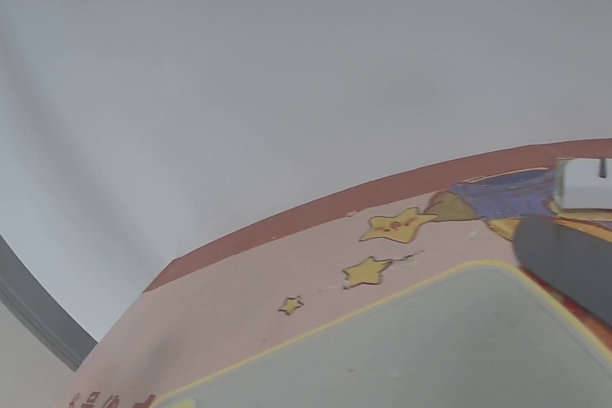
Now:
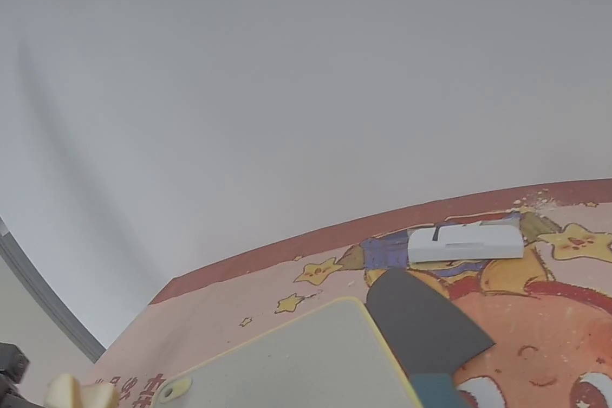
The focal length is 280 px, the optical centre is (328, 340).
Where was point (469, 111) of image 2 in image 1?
out of view
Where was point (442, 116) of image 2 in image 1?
out of view
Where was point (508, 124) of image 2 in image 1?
out of view
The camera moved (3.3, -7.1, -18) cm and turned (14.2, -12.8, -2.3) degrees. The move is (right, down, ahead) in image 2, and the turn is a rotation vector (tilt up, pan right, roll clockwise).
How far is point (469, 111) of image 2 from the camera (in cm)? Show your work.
Match in image 1: out of view, so can't triangulate
Estimated depth ~ 29.9 cm
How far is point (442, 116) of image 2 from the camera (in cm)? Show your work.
Match in image 1: out of view, so can't triangulate
Estimated depth ~ 32.0 cm
